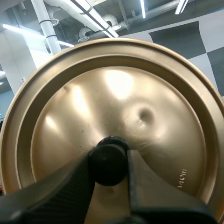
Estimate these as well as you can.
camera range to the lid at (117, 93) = 15.2 cm
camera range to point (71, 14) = 302.2 cm
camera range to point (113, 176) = 11.5 cm
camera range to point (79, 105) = 15.7 cm
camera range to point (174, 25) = 58.9 cm
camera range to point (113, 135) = 15.0 cm
